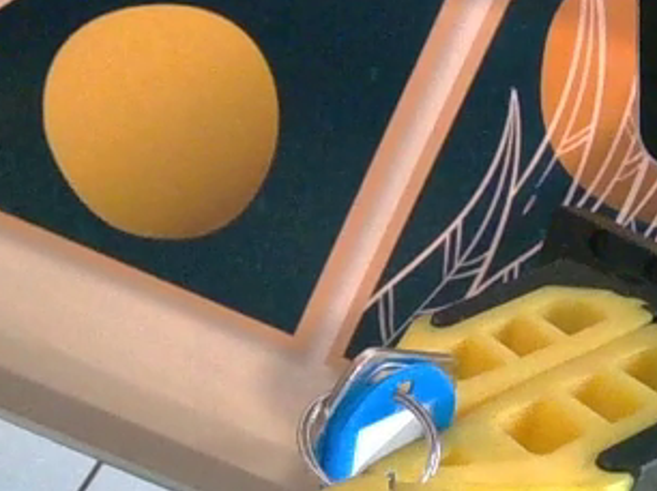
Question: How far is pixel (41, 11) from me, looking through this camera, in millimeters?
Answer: The camera is 623 mm from pixel (41, 11).

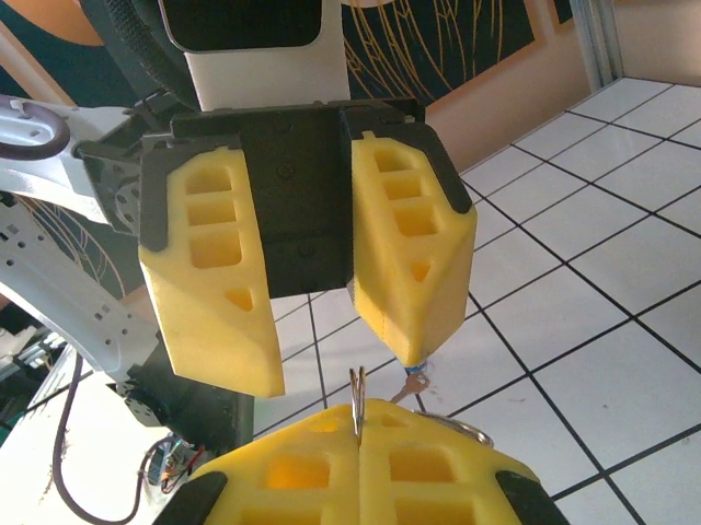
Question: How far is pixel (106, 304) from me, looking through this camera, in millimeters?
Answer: The camera is 435 mm from pixel (106, 304).

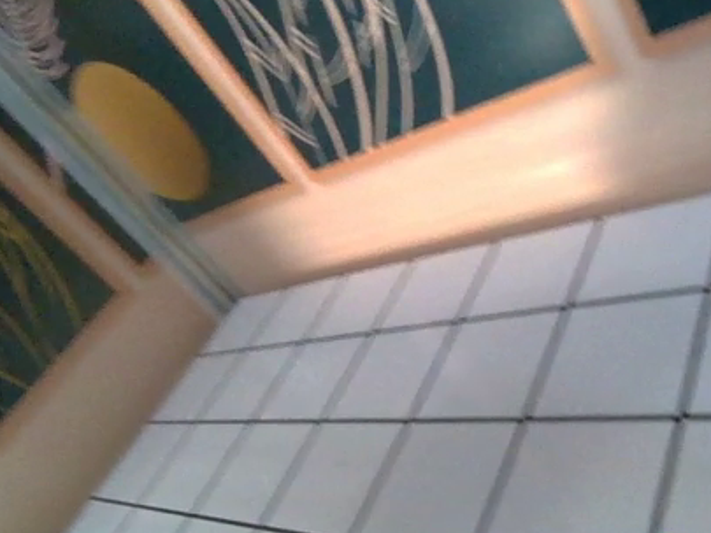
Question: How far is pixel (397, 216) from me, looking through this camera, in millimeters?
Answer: The camera is 696 mm from pixel (397, 216).

